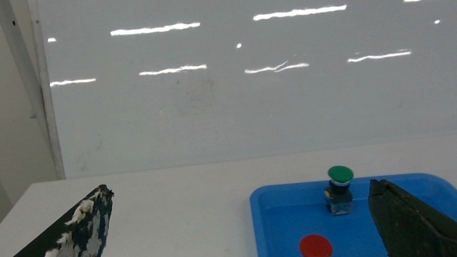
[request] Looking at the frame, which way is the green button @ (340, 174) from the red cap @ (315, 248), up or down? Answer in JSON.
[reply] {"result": "up"}
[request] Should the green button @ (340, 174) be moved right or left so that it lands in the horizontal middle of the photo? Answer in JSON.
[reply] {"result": "left"}
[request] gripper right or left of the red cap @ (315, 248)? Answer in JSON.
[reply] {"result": "left"}
